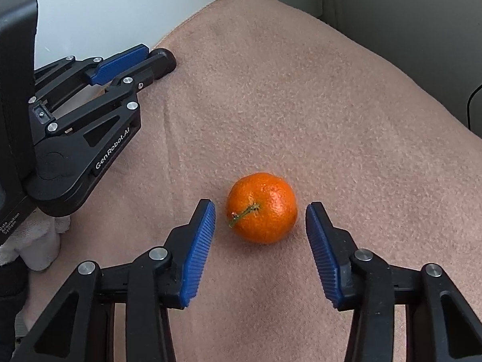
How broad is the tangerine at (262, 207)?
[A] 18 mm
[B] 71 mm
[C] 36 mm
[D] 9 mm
[C]
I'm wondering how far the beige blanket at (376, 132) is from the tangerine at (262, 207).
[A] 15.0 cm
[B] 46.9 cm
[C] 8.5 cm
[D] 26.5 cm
[C]
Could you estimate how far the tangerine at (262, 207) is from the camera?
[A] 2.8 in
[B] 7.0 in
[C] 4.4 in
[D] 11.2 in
[C]
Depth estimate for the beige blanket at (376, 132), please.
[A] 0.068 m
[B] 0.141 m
[B]
